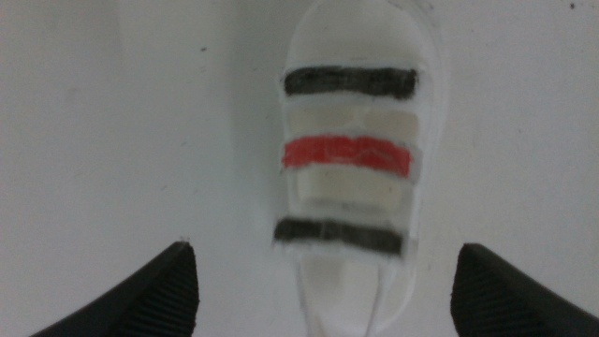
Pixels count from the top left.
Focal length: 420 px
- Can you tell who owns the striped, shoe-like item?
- No, I can't tell from the photo.
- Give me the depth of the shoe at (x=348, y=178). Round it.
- roughly 12 centimetres
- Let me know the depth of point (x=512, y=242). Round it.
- roughly 16 centimetres
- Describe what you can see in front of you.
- A long, pale object that looks like a sandal or shoe lies on a grey surface with faint light speckles. Two black bands and a red band between them run across it. My two dark gripper fingers show at the bottom of the view, and the image is dim and a bit blurry.
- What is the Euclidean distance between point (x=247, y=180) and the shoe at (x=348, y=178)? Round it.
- roughly 7 centimetres
